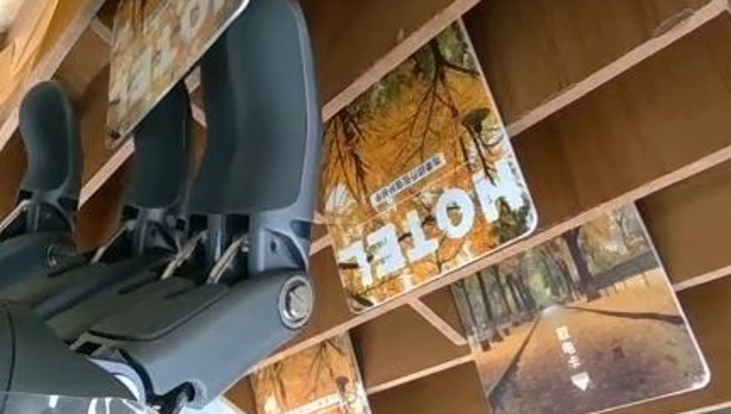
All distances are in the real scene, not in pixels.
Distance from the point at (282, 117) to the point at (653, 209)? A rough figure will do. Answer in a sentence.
It's about 88 millimetres.
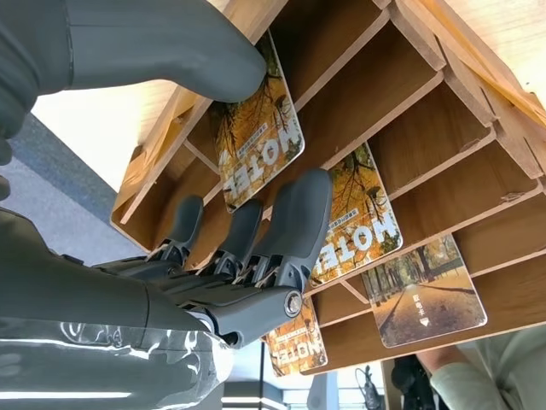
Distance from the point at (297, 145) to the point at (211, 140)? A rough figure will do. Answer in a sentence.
It's about 60 millimetres.
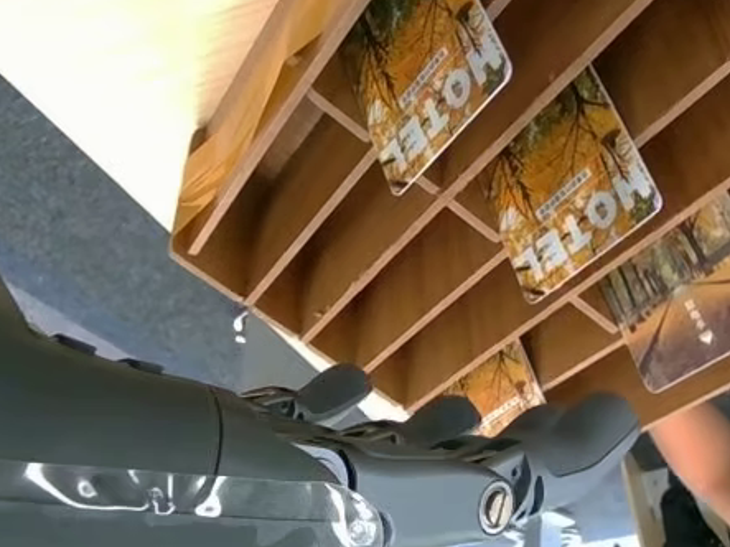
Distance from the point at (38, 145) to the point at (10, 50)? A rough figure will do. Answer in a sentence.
It's about 1290 millimetres.
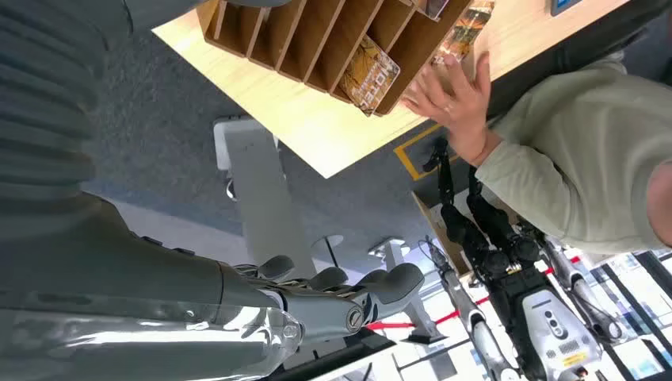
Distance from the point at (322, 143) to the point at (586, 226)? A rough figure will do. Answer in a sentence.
It's about 544 millimetres.
